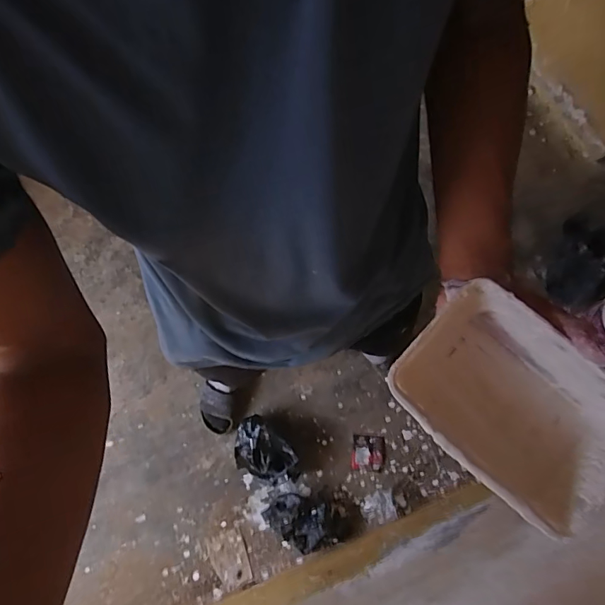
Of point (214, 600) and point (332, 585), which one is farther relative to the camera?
point (214, 600)

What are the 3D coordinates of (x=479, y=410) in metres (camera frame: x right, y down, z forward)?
(0.150, 0.092, 0.367)

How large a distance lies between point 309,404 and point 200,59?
3.669ft

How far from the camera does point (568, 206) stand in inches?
47.22

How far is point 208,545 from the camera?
1122 mm

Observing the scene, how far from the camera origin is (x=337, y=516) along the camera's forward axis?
1.13 m

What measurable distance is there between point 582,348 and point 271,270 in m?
0.25

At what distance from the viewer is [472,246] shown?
381 millimetres

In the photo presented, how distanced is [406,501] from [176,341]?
2.952ft

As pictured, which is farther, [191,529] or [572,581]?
[191,529]

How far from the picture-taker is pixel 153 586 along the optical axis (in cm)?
109.6

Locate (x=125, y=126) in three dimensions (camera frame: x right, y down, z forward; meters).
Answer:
(-0.090, -0.090, 0.221)

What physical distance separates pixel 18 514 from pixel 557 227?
134.9 cm

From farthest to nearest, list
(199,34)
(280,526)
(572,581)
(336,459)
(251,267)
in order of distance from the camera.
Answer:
(336,459) → (280,526) → (572,581) → (251,267) → (199,34)

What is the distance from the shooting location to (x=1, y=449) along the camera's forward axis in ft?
0.90

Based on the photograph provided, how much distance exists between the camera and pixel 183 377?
49.76 inches

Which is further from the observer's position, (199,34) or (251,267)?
(251,267)

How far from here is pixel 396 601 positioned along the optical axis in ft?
2.06

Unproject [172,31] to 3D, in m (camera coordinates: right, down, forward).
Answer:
(-0.057, -0.119, 0.191)

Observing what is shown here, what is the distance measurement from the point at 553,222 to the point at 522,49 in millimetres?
1018

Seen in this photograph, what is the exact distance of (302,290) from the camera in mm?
388

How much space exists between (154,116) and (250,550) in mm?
1155

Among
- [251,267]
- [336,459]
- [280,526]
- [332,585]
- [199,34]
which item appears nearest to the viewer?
[199,34]
